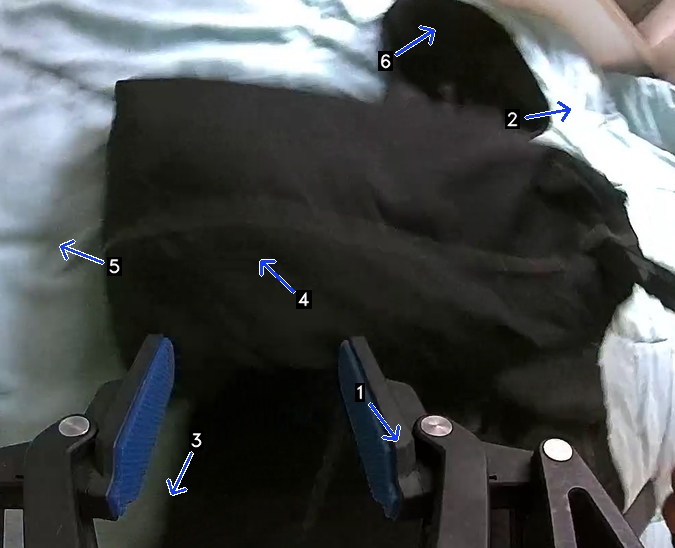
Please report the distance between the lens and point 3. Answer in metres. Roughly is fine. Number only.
0.19
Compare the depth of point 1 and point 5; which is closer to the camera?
point 1
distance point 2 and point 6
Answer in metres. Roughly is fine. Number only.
0.48
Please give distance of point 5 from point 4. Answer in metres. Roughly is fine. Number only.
0.14
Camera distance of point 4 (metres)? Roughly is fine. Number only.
0.14
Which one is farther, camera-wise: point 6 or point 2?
point 2
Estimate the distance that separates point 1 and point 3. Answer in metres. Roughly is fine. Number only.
0.17
